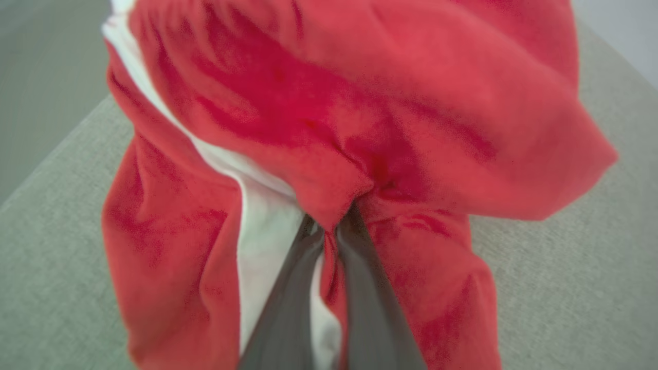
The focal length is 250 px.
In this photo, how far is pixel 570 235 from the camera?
12.1 centimetres

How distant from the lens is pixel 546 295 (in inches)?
4.37

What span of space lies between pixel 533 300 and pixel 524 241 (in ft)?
0.088

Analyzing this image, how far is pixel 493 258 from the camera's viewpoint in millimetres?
110

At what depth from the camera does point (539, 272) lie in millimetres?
113

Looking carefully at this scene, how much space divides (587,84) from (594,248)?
0.376 feet

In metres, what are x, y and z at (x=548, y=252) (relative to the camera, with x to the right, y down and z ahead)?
(0.107, 0.028, 0.117)

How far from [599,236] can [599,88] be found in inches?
4.42

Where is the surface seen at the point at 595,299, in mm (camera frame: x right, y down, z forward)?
(133, 53, 115)

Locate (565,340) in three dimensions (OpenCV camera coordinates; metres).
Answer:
(0.110, 0.068, 0.108)

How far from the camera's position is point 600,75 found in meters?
0.166

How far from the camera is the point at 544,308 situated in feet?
0.359

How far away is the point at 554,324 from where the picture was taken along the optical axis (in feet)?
0.357

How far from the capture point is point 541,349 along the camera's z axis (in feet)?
0.345

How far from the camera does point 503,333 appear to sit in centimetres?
10.2
